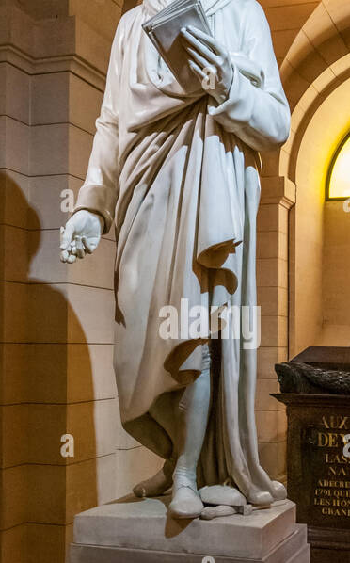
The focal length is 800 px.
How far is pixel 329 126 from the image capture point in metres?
11.3

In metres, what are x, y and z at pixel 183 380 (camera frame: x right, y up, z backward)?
(0.03, -0.34, -2.70)

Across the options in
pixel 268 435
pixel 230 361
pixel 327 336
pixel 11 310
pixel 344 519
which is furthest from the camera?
pixel 327 336

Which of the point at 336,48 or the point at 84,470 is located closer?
the point at 84,470

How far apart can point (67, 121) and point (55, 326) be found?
1.22 m

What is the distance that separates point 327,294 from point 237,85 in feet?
30.8

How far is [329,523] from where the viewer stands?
20.2ft

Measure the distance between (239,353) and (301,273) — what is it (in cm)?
771

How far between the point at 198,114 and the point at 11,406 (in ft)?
8.33

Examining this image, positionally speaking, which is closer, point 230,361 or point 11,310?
point 230,361

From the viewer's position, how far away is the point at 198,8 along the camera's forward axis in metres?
2.54

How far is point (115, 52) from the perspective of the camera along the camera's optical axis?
306 centimetres

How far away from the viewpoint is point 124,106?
290 centimetres

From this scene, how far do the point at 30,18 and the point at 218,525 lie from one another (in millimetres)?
3572

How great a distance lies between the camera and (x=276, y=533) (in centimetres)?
262

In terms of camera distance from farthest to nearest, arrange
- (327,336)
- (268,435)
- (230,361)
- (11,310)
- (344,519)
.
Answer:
(327,336) > (268,435) > (344,519) > (11,310) > (230,361)

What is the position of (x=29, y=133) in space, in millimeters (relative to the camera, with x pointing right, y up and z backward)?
(-877, 886, -5051)

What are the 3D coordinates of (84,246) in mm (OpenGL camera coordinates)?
(-320, 120, -2902)

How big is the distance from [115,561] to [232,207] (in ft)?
4.09

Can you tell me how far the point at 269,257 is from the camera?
31.4 ft

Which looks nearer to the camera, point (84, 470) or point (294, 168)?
point (84, 470)

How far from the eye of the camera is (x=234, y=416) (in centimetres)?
273

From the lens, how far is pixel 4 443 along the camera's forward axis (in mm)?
4637
